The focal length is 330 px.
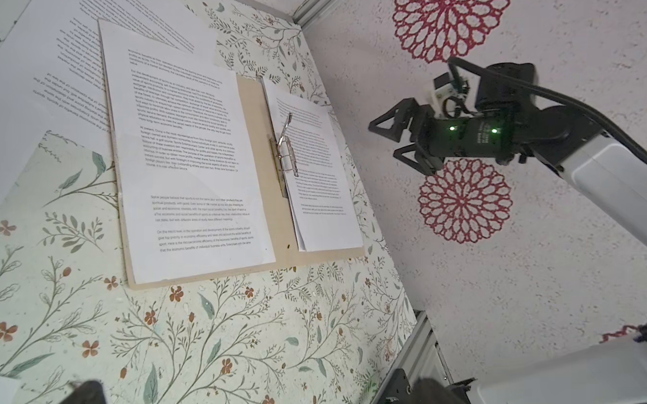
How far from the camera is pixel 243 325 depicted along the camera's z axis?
1.245 feet

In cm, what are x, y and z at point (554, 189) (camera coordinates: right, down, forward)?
(41.2, -2.0, 68.8)

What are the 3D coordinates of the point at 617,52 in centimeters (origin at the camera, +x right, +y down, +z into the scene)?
(45.6, -22.2, 62.2)

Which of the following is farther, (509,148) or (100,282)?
(509,148)

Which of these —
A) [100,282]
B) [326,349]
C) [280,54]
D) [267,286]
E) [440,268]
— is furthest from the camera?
[440,268]

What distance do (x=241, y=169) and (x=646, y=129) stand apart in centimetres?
64.6

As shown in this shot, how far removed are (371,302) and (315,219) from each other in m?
0.198

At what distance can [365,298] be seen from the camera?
0.631m

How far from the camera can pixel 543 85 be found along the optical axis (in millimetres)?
670

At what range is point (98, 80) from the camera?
0.325 meters

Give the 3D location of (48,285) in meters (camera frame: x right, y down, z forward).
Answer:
(-0.227, 0.065, 0.231)

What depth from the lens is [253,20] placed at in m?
0.634

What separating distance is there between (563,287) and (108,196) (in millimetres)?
793

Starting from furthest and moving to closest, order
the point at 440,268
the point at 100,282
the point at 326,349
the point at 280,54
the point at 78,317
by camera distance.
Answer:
the point at 440,268 → the point at 280,54 → the point at 326,349 → the point at 100,282 → the point at 78,317

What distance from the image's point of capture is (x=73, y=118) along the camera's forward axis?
0.952 ft

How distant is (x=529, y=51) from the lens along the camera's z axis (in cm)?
67.1

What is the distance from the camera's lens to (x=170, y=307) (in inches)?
12.27

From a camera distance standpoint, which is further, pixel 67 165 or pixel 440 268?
pixel 440 268

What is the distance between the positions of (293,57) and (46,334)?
0.651 metres

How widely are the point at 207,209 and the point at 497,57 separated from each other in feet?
2.015

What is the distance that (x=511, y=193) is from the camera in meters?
0.720

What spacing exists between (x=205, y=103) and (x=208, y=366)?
325mm
